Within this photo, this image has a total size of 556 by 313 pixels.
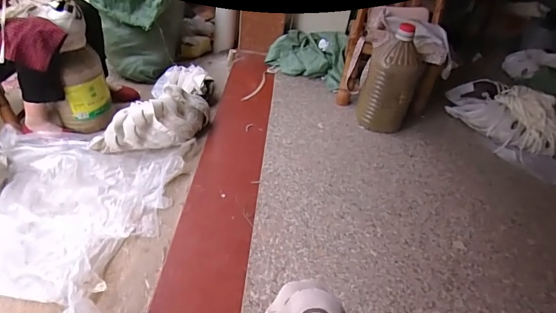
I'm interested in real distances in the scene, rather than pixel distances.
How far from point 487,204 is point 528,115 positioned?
1.557 ft

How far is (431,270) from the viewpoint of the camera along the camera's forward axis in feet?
3.639

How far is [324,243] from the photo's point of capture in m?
1.134

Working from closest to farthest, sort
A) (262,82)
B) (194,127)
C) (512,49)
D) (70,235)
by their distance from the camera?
(70,235) → (194,127) → (262,82) → (512,49)

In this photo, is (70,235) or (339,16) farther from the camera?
(339,16)

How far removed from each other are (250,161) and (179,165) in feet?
0.777

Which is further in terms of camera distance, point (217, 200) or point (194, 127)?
point (194, 127)

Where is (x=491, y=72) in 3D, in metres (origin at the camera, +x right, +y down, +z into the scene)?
(1.134, -0.446, 2.106)

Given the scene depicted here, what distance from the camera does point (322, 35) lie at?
6.331 feet

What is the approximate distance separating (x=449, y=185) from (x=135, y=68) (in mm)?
1380

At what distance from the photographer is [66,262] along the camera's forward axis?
963mm

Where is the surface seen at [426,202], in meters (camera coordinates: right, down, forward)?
(0.486, 0.151, 1.296)

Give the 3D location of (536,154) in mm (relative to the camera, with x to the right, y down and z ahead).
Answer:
(1014, -9, 1552)

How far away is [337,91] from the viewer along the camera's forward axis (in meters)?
1.726

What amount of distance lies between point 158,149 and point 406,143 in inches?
37.02

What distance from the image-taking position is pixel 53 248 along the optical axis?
1013mm

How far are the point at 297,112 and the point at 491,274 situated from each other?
89.7 centimetres

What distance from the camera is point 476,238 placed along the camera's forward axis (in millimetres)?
1223

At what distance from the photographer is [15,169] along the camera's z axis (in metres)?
1.309

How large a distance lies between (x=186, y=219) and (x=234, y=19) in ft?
3.765

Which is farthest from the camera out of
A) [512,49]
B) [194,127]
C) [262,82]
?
[512,49]

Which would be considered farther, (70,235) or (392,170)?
(392,170)

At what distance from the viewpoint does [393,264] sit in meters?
1.109
